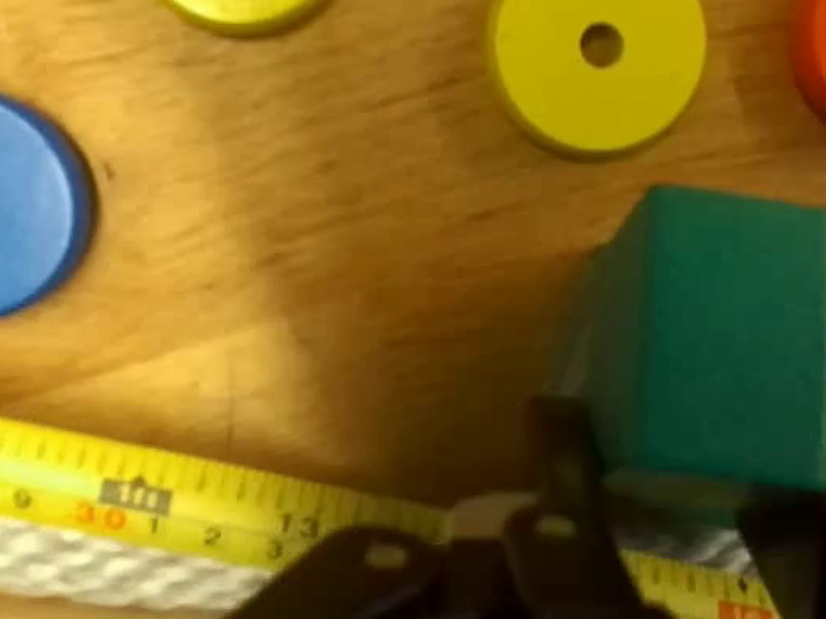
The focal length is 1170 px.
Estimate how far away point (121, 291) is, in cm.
20.3
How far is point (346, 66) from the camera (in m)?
0.199
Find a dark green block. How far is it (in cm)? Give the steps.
Position in the image: (704, 330)
Endpoints: (684, 487), (725, 195)
Apparent span = sqrt((725 - 684)^2 + (487 - 195)^2) = 295 px
Physical span ≈ 3.6 cm
Depth = focal length * physical span / apparent span = 1170 * 3.6 / 295 = 14.3 cm
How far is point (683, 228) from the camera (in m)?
0.141
